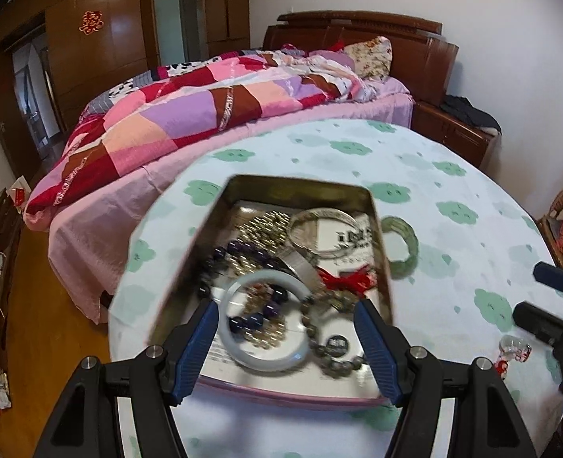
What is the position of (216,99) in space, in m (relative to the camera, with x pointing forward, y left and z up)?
(0.770, 0.233, 0.464)

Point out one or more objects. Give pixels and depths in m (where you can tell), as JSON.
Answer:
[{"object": "bed", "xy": [211, 100], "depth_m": 0.761}, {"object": "tin", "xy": [374, 211], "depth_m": 0.212}, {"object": "table", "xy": [421, 171], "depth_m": 0.340}, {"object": "white wall", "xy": [501, 44]}]

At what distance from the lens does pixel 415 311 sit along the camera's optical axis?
7.27 inches

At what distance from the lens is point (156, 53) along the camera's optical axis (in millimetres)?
1950

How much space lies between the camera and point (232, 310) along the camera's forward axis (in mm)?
186

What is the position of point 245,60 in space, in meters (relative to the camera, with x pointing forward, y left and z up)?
(1.085, 0.199, 0.914)

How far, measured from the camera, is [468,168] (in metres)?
0.35

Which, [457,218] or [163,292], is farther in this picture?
[457,218]

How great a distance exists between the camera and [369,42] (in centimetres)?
126.3

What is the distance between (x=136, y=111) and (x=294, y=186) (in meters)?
0.81

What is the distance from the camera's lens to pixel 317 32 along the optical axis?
1.67m

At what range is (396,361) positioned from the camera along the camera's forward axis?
6.7 centimetres

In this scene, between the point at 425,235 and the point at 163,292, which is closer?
the point at 163,292

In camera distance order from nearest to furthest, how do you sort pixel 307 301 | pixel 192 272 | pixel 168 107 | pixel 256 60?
pixel 307 301, pixel 192 272, pixel 168 107, pixel 256 60

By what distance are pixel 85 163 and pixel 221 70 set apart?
2.494 ft

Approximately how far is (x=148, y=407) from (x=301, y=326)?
0.473ft

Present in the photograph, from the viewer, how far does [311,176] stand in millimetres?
329

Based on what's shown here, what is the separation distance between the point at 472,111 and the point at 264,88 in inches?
50.85
